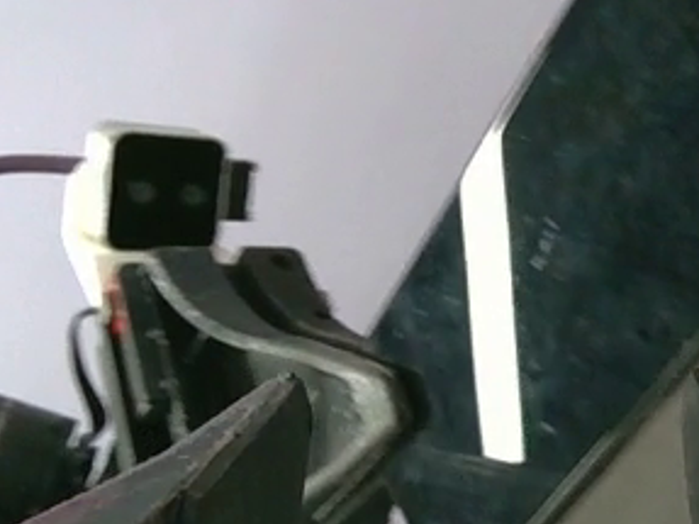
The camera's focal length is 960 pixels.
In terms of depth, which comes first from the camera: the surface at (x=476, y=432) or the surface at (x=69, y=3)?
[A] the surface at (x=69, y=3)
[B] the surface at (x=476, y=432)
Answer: [B] the surface at (x=476, y=432)
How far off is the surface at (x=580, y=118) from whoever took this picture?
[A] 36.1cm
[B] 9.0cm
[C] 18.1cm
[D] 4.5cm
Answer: [C] 18.1cm
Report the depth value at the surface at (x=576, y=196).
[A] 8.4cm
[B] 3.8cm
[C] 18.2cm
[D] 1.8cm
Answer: [C] 18.2cm
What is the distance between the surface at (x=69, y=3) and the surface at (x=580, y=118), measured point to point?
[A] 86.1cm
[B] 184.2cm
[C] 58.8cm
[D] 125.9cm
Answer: [C] 58.8cm
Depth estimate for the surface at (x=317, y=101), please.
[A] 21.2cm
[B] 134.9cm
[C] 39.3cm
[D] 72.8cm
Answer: [D] 72.8cm
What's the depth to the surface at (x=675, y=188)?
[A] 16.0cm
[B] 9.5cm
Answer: [A] 16.0cm
